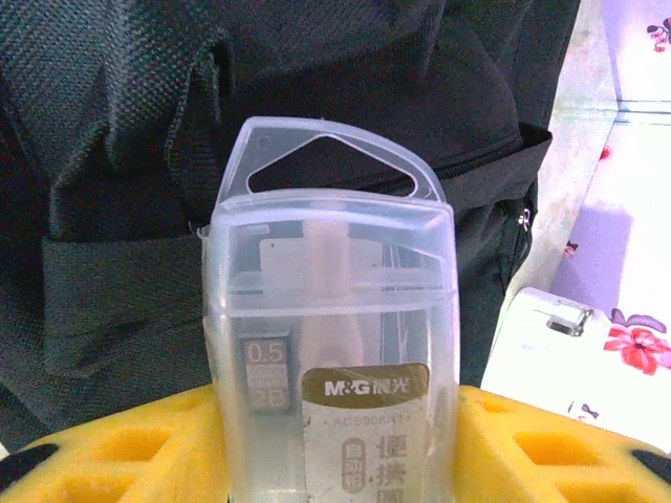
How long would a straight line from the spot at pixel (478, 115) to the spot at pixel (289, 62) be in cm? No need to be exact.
9 centimeters.
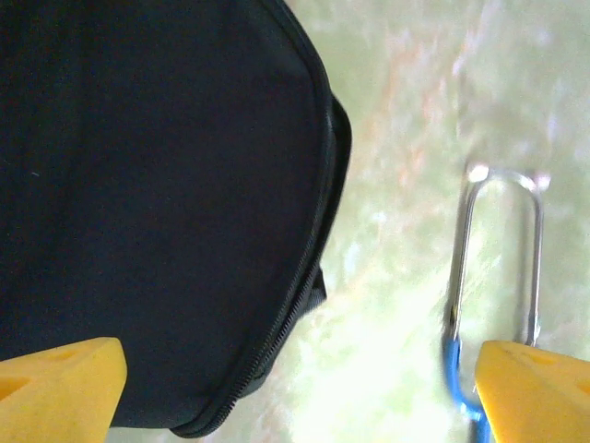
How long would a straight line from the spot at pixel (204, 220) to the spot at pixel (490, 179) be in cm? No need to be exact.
21 centimeters.
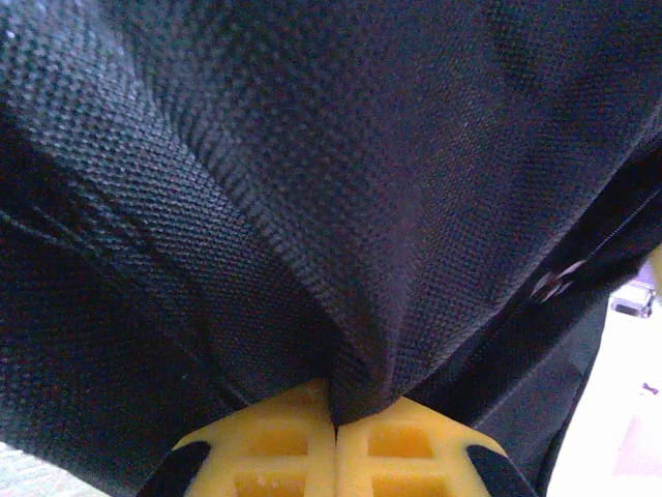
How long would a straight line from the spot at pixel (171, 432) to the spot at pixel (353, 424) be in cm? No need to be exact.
4 centimeters.
